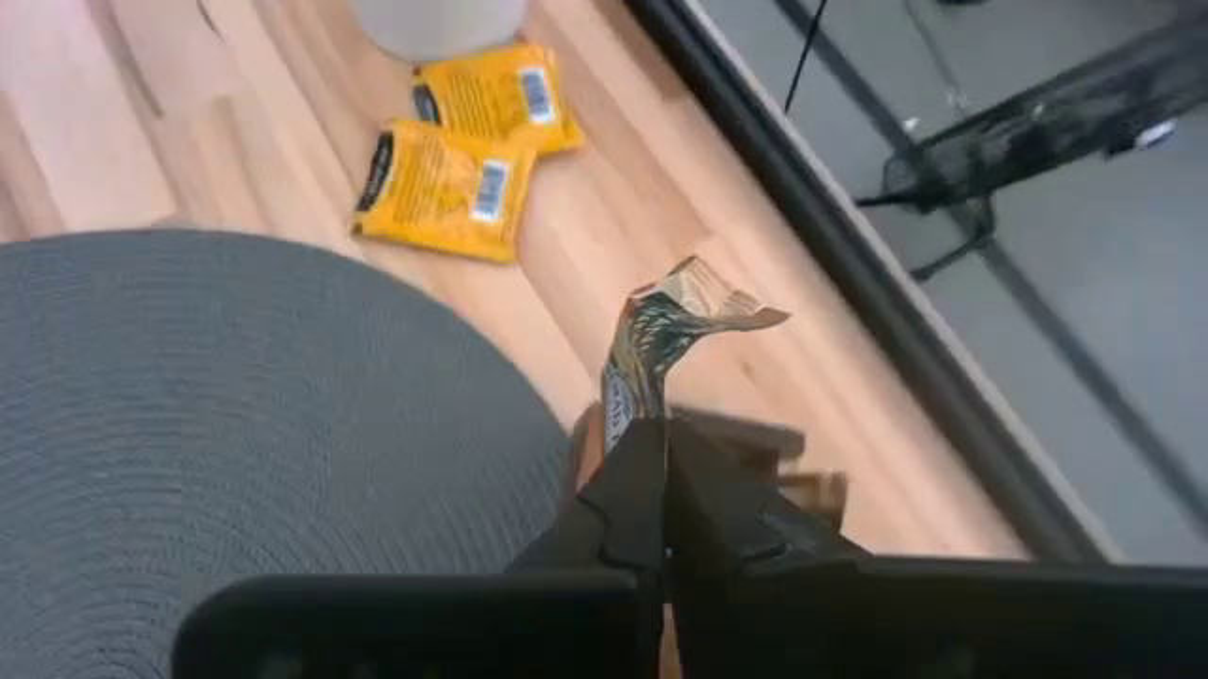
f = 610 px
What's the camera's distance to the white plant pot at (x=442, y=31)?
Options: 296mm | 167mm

296mm

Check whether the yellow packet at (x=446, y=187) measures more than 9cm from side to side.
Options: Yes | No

No

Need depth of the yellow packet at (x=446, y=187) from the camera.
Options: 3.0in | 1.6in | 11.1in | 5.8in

11.1in

